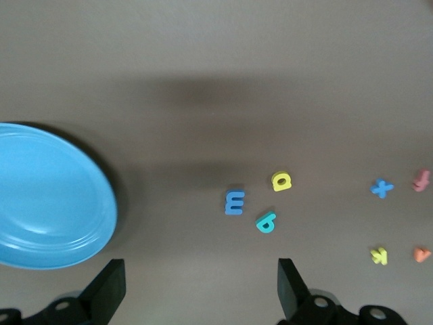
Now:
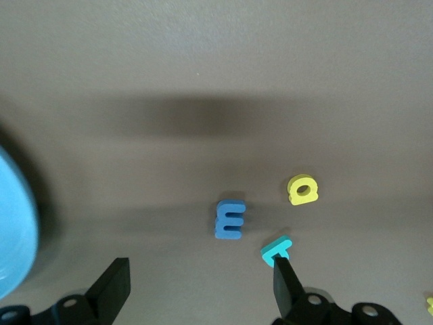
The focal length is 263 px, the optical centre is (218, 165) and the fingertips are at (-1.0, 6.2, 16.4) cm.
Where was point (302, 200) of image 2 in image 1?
[281, 188]
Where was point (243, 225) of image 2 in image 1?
[243, 205]
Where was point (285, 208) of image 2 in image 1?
[270, 193]
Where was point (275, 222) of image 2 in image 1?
[264, 202]
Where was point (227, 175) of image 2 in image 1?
[232, 173]
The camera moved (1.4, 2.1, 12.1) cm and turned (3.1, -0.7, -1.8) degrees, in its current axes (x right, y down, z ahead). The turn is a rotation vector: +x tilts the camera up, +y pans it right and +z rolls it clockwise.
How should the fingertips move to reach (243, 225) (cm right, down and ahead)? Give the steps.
In image 1: (243, 205)
Lens distortion: small
Without the rotation = (243, 205) rotated by (-3.1, 0.7, 1.8) degrees = (245, 221)
Disparity in y = 221 − 225 = -4 px, too small to triangulate
Depth ≈ 23.9 cm
Right of the camera = (x − centre x) × depth / focal length = (243 − 218) × 23.9 / 263 = 2.3 cm
Down from the camera = (y − centre y) × depth / focal length = (225 − 165) × 23.9 / 263 = 5.5 cm
Offset = (right, down, depth) − fingertips = (2.3, 5.5, 23.9) − (-1.0, 6.2, 16.4) = (3.3, -0.7, 7.5) cm
If I closed now, would that point be between the fingertips? no
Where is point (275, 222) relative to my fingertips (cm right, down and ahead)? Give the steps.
In image 1: (264, 202)
Lens distortion: small
Without the rotation = (264, 202) rotated by (-3.1, 0.7, 1.8) degrees = (266, 218)
Disparity in x = 266 − 275 = -9 px, too small to triangulate
Depth ≈ 24.0 cm
Right of the camera = (x − centre x) × depth / focal length = (275 − 218) × 24.0 / 263 = 5.2 cm
Down from the camera = (y − centre y) × depth / focal length = (222 − 165) × 24.0 / 263 = 5.2 cm
Offset = (right, down, depth) − fingertips = (5.2, 5.2, 24.0) − (-1.0, 6.2, 16.4) = (6.2, -1.0, 7.6) cm
If I closed now, would that point be between the fingertips? no
